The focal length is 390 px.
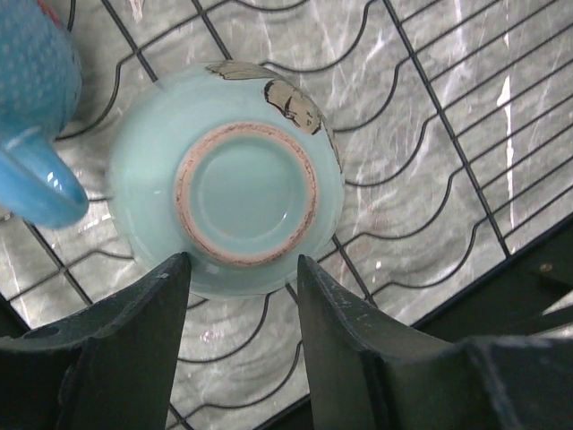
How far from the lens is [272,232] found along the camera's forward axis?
0.444 ft

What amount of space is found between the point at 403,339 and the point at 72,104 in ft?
0.531

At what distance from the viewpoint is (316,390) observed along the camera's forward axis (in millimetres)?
100

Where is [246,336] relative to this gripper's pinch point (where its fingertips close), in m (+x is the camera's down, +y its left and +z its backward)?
(0.052, 0.006, -0.075)

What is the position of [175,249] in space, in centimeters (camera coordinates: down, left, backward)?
(1.3, 4.0, -13.8)

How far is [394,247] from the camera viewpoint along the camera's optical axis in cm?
25.5

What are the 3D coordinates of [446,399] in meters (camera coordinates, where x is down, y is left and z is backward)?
(0.019, -0.016, -0.040)

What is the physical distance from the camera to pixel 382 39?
0.234 meters

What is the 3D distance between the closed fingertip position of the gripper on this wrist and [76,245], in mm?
102

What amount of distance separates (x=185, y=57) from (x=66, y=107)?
0.076m

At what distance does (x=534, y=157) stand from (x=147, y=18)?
25.9cm

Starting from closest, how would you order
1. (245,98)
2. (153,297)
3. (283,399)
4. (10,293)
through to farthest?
1. (153,297)
2. (245,98)
3. (10,293)
4. (283,399)

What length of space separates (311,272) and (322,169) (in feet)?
0.122

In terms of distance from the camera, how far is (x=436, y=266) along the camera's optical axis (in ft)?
0.867

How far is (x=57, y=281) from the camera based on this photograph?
19.1 cm

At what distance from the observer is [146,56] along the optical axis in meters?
0.202

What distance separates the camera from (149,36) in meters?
0.202

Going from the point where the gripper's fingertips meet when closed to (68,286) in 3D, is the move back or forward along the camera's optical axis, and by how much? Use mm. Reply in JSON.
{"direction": "forward", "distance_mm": 44}

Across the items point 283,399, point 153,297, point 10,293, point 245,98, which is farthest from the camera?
point 283,399

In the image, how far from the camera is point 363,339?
7.1 cm

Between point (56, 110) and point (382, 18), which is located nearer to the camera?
point (56, 110)

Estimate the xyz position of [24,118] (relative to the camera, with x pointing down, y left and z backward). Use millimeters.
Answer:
(-34, 93, -130)

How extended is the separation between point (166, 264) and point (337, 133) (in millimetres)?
146

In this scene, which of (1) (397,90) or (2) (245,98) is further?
(1) (397,90)

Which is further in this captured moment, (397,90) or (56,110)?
(397,90)

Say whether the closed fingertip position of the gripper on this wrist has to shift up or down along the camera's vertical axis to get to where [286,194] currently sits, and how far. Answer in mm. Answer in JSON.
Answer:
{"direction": "up", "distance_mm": 25}

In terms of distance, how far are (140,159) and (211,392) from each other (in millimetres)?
155
